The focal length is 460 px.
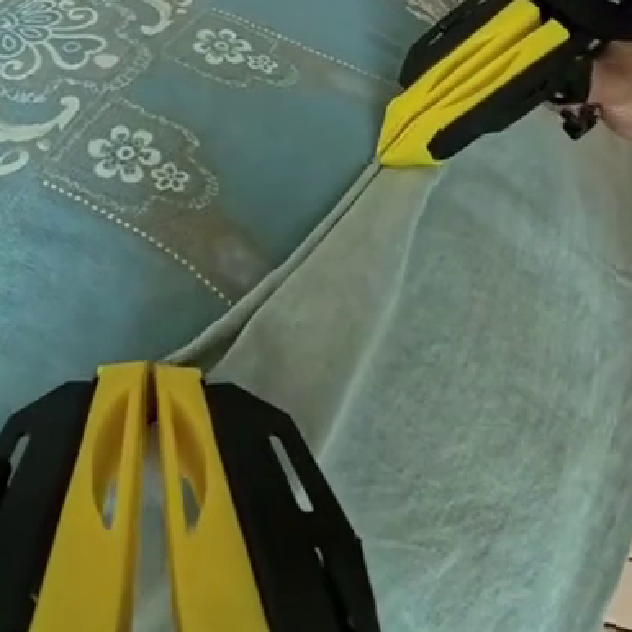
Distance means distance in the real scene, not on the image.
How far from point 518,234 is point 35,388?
0.344 metres

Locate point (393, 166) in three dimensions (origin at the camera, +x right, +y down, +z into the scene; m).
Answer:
(0.058, -0.103, 0.323)

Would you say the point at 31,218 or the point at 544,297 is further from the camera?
the point at 544,297

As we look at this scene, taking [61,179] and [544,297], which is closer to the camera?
[61,179]

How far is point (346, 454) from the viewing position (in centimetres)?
23.0

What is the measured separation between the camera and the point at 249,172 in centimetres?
28.0

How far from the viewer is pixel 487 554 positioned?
0.826 ft

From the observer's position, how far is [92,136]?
24.4 centimetres

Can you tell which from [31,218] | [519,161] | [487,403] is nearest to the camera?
[31,218]

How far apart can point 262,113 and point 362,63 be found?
0.402ft

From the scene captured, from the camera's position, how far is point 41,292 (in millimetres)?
205

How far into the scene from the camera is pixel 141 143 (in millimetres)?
256

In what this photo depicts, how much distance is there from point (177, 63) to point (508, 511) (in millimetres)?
358

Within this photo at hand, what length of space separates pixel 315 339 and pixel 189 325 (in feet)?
0.223

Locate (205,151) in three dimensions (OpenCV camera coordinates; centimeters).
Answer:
(-6.2, -10.3, 27.3)

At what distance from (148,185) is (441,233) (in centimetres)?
18.9

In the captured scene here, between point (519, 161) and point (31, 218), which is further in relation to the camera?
point (519, 161)

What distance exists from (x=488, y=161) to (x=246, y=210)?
0.229m

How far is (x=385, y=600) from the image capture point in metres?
0.218

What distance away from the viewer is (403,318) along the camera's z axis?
0.273m

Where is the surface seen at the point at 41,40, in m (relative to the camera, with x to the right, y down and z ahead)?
(-0.170, -0.203, 0.253)

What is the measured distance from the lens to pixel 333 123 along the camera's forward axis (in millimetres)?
324

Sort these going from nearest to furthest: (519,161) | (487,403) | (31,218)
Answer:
(31,218) < (487,403) < (519,161)
